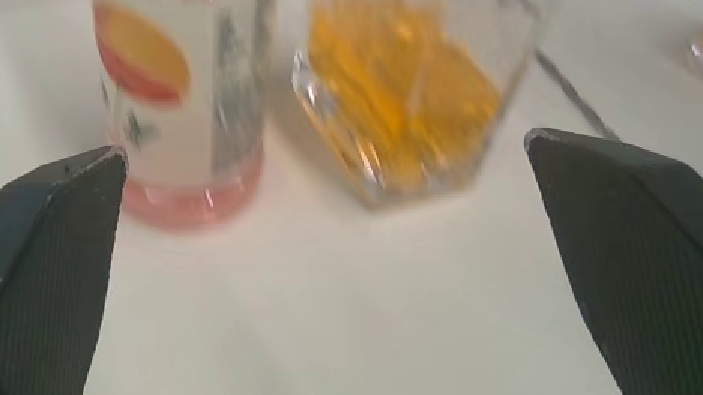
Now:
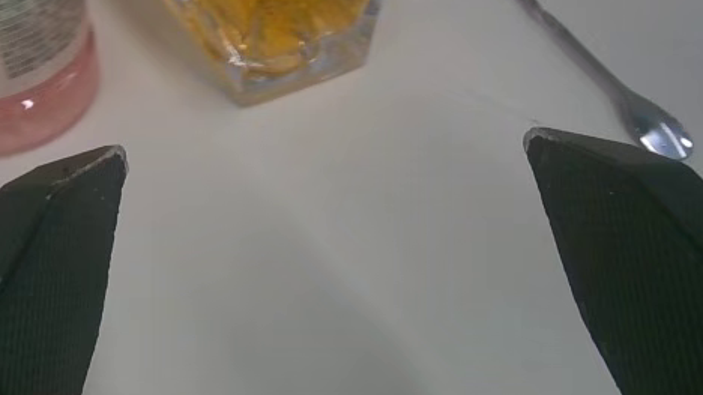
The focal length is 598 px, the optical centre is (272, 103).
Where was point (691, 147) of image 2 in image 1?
out of view
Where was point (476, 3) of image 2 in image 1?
hidden
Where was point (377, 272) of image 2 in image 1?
[479, 363]
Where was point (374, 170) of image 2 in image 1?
[478, 278]
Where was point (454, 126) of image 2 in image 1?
[547, 250]
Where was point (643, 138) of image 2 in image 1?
out of view
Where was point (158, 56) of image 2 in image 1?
[305, 163]
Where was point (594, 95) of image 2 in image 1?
hidden
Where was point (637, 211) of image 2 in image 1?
on the gripper
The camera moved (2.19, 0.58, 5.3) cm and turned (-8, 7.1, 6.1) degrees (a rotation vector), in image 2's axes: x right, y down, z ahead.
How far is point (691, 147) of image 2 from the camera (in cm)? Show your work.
Same point in image 1: out of view, so can't triangulate
Depth by eye ≈ 19.4 cm
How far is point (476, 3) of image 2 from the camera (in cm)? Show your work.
Same point in image 1: hidden, so can't triangulate
Depth by eye ≈ 24.3 cm
